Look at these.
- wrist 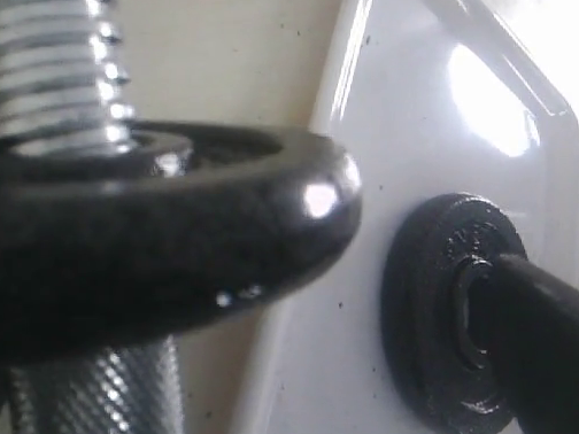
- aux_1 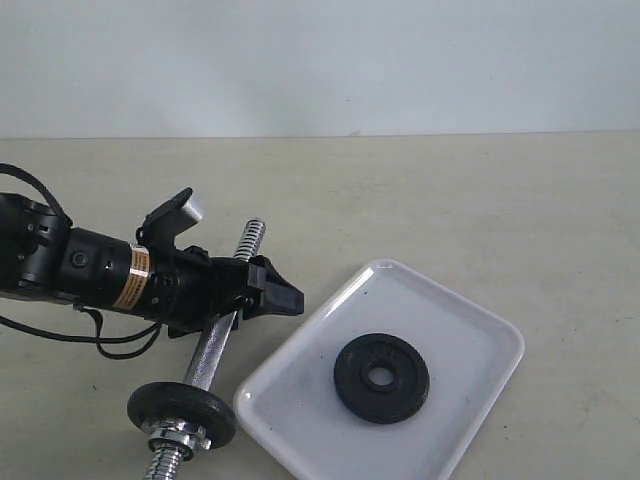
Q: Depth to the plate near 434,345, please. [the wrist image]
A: I'd estimate 205 millimetres.
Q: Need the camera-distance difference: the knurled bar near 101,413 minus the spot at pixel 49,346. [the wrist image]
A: by 32 millimetres
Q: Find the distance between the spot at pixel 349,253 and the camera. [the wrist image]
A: Depth: 201 millimetres.
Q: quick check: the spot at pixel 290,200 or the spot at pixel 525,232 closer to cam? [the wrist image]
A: The spot at pixel 290,200 is closer to the camera.
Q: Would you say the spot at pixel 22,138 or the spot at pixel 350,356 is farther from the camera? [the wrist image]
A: The more distant is the spot at pixel 350,356.
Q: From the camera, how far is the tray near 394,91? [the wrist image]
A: The camera is 226 millimetres from the tray near 394,91.
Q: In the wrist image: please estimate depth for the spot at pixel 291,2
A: It's 192 millimetres away.
